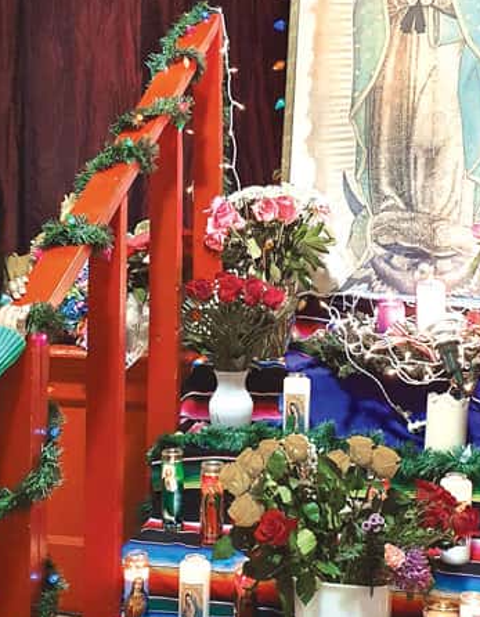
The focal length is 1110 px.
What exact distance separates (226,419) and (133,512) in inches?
19.2

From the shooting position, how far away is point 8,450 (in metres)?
2.04

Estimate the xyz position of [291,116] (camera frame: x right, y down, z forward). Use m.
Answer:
(0.17, -0.63, 3.63)

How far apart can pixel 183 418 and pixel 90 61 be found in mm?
1699

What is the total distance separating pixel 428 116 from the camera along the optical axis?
11.5 ft

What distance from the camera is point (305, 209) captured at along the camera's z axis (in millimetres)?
3044

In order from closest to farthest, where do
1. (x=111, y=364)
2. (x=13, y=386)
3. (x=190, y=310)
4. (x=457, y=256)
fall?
(x=13, y=386), (x=111, y=364), (x=190, y=310), (x=457, y=256)

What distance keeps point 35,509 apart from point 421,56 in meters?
2.09

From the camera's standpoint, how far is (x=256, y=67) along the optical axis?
12.7 ft

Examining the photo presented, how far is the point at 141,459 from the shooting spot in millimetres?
3046

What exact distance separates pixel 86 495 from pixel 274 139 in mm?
1828

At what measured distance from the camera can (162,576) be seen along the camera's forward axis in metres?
2.43

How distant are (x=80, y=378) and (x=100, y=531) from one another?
83cm

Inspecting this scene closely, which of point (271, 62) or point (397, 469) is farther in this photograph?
point (271, 62)

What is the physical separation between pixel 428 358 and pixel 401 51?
118 cm

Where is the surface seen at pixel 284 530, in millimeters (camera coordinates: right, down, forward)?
(78, 391, 1989)

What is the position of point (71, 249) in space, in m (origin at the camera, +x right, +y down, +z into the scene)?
(-0.33, -0.12, 2.19)

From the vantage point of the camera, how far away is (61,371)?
3172mm

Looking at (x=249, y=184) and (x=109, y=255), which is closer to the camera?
(x=109, y=255)

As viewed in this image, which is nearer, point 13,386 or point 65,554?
point 13,386

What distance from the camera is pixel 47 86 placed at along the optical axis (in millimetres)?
4098

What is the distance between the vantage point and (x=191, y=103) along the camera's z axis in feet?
9.73

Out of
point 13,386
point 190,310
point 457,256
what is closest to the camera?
point 13,386
